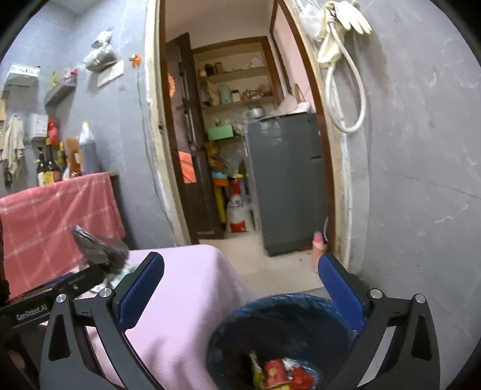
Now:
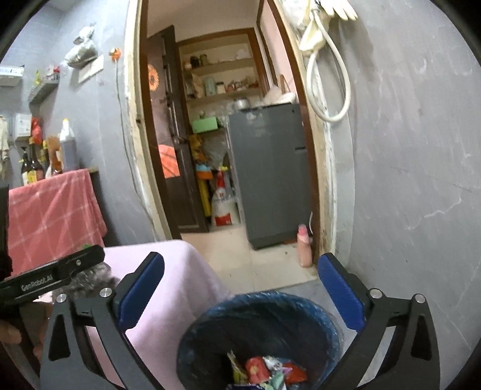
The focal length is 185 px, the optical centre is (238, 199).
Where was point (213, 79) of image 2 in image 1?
[228, 87]
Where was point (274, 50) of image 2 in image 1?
[289, 60]
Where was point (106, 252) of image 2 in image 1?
[130, 255]
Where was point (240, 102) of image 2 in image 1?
[255, 110]
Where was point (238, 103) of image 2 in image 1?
[253, 111]
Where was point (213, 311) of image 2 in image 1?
[239, 312]
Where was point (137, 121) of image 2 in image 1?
[159, 127]
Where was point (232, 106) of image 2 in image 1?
[247, 114]
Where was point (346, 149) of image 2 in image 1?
[361, 159]
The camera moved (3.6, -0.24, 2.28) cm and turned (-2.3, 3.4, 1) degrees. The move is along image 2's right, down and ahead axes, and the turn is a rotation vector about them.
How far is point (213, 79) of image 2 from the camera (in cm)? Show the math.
Same point in image 1: (228, 87)
Lens distortion: too large to triangulate
Depth by eye ≈ 166.8 cm
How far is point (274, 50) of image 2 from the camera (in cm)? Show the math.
Same point in image 1: (289, 60)
Lens distortion: too large to triangulate
Depth by eye ≈ 119.0 cm
